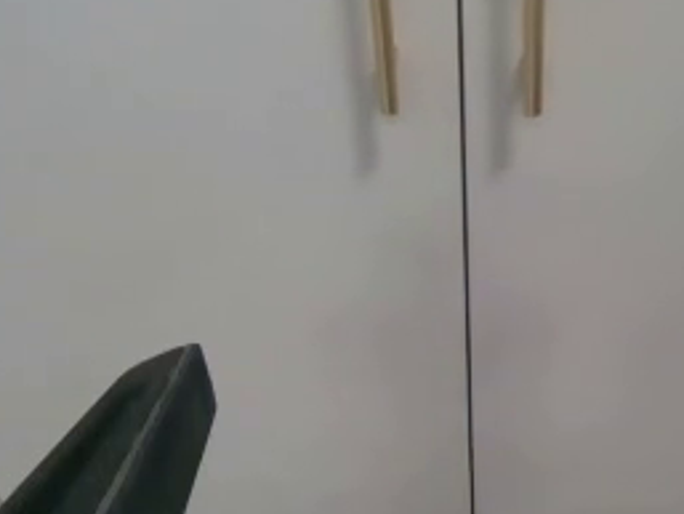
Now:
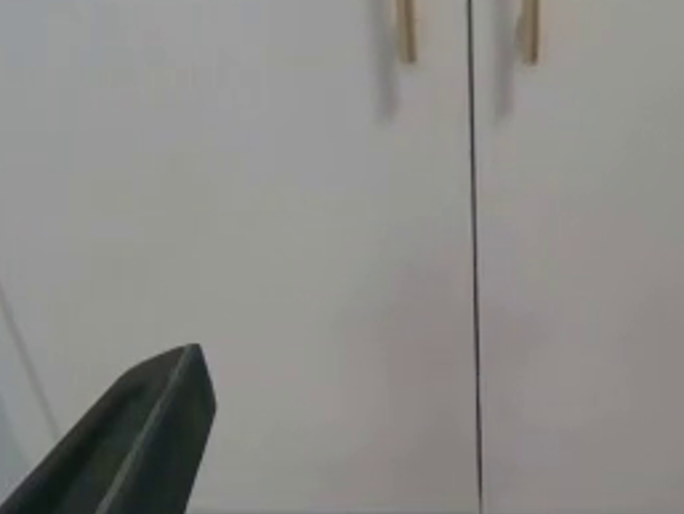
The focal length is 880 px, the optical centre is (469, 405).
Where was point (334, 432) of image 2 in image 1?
[311, 507]
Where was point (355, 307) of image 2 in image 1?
[333, 376]
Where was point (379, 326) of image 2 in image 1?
[360, 396]
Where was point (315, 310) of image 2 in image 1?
[288, 379]
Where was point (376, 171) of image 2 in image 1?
[355, 230]
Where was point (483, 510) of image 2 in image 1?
out of view
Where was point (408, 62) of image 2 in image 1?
[390, 112]
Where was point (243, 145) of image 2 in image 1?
[201, 200]
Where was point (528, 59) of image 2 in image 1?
[530, 107]
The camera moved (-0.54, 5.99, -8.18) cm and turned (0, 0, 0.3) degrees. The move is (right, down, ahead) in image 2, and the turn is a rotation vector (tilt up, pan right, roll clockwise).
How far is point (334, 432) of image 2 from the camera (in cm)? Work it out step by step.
Match in image 1: (311, 507)
Lens distortion: small
With the camera's turn undone = (311, 507) rotated by (0, 0, -0.3) degrees = (312, 508)
Disparity in y = 508 - 432 = 76 px
Pixels from centre = 508 - 405 = 103 px
Depth = (focal length * move down - pixels from centre * move ahead) / disparity = (880 * 5.99 - 103 * (-8.18)) / 76 = (5271.2 - (-842.54)) / 76 = 6113.74 / 76 = 80.4 cm
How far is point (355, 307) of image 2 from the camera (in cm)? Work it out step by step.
Match in image 1: (333, 376)
Lens distortion: small
With the camera's turn undone = (333, 376) rotated by (0, 0, -0.3) degrees = (333, 377)
Disparity in y = 377 - 307 = 70 px
Pixels from centre = 377 - 405 = -28 px
Depth = (focal length * move down - pixels from centre * move ahead) / disparity = (880 * 5.99 - (-28) * (-8.18)) / 70 = (5271.2 - 229.04) / 70 = 5042.16 / 70 = 72.0 cm
